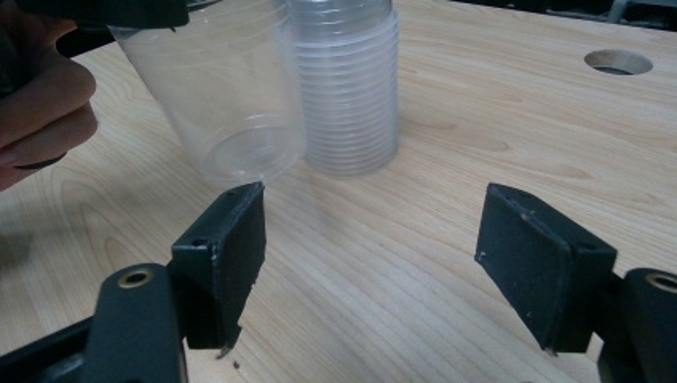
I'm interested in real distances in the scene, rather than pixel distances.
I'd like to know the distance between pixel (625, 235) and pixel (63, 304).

0.304 meters

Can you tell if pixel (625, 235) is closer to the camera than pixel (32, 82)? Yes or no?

No

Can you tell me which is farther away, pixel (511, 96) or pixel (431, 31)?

Pixel (431, 31)

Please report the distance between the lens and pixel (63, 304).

0.187 meters

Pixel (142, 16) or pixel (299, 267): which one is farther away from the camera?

Pixel (299, 267)

